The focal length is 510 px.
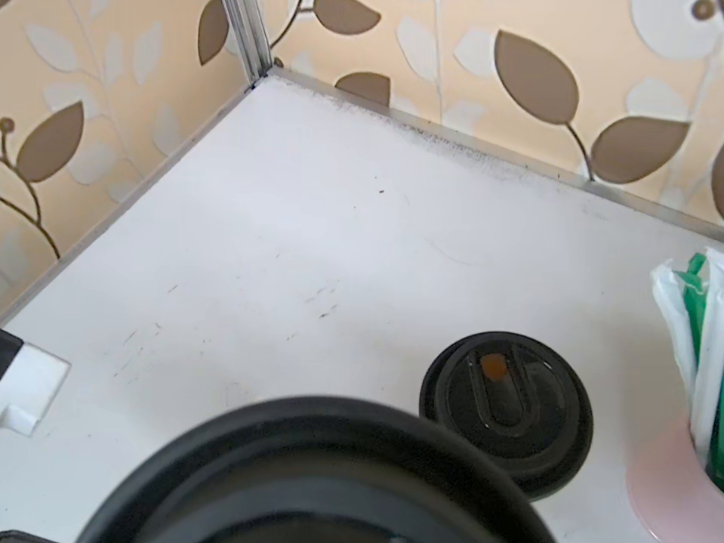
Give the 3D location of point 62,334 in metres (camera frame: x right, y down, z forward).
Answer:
(-0.341, 0.067, 0.541)

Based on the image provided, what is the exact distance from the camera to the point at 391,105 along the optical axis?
71.8 centimetres

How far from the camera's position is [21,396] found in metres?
0.19

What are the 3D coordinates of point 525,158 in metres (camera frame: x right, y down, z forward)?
(0.186, -0.120, 0.623)

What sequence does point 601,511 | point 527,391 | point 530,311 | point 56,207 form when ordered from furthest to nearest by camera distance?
1. point 56,207
2. point 530,311
3. point 601,511
4. point 527,391

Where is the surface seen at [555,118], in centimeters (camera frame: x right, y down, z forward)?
(20.6, -15.2, 58.7)

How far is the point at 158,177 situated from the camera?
26.54 inches

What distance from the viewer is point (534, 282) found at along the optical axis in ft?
1.72

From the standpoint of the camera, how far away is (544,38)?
1.763 feet

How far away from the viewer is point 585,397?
273 millimetres

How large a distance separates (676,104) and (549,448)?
384mm

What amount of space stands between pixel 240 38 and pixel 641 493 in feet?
2.41

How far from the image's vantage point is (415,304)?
52.1 cm

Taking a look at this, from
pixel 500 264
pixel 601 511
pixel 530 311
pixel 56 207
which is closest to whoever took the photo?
pixel 601 511

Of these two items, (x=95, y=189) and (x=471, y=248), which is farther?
(x=95, y=189)

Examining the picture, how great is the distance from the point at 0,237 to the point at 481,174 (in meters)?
0.59

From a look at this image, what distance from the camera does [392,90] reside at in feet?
2.29

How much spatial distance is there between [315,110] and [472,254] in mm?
308

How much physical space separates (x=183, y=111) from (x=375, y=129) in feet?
0.98

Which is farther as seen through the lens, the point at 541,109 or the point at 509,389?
the point at 541,109

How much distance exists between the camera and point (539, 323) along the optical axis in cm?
49.8

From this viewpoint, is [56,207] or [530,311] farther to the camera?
[56,207]

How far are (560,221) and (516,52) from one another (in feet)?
0.56
